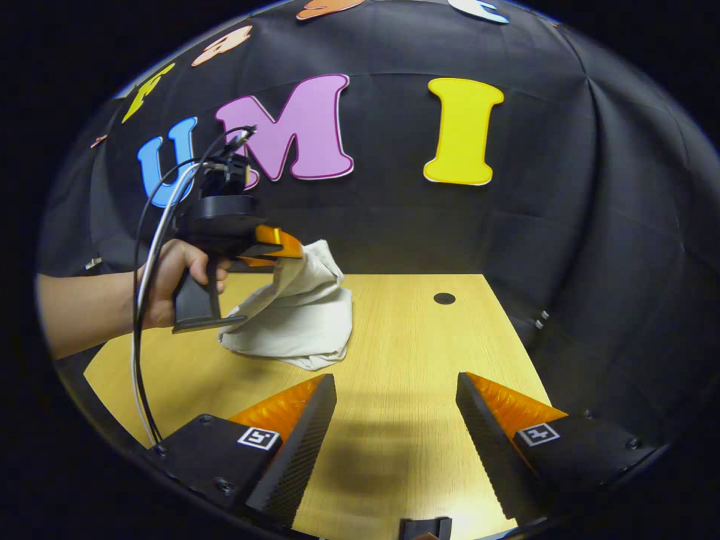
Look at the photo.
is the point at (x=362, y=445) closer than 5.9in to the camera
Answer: Nope.
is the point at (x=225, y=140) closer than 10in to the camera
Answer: Nope.
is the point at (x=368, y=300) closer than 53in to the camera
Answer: Yep.
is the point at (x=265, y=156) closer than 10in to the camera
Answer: Nope.
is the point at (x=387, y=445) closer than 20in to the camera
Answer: Yep.
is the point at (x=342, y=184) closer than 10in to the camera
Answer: Nope.
